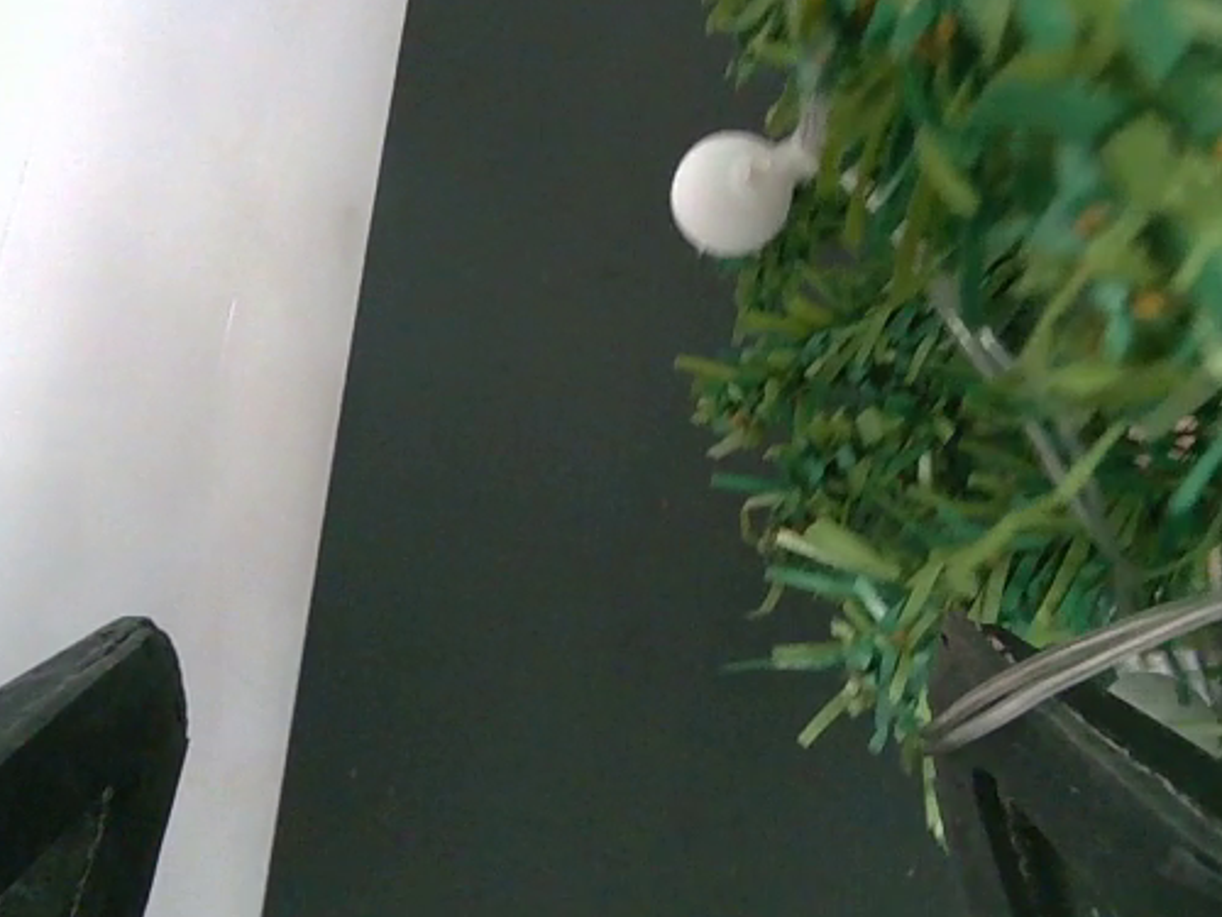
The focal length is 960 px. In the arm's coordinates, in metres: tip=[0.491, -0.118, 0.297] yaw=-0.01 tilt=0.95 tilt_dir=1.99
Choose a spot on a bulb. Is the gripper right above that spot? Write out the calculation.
Bulb: at (734, 184)
Spot straight below the gripper: (994, 720)
Offset right in the picture ≈ 0.015 m, ignoring height (the point only appears left of the landing spot because of the viewpoint)
Offset up in the picture ≈ 0.060 m
Picture right, in the arm's axes = (cos(yaw), sin(yaw)) = (cos(-0.01), sin(-0.01)) = (1.000, -0.010)
Picture up, in the arm's axes = (-sin(yaw), cos(yaw)) = (0.010, 1.000)
Move = offset right * picture right + offset up * picture up = 0.015 * (1.000, -0.010) + 0.060 * (0.010, 1.000) = (0.016, 0.060) m
Goal = tip + move = (0.491, -0.118) + (0.016, 0.060) = (0.507, -0.058) m
Distance to move = sqrt(0.016^2 + 0.060^2) = 0.062 m
Lined up (within 0.02 m)? 0.062 >= 0.02, so no
